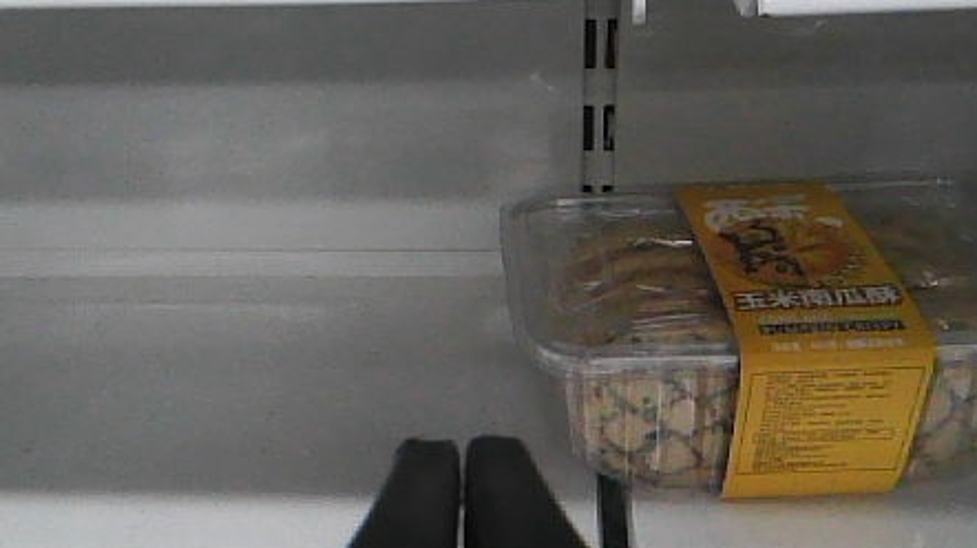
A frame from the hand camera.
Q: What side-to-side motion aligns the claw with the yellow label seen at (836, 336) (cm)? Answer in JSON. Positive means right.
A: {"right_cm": 14.5}
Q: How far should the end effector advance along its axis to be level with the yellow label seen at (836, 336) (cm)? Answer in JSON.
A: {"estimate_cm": 26.3}
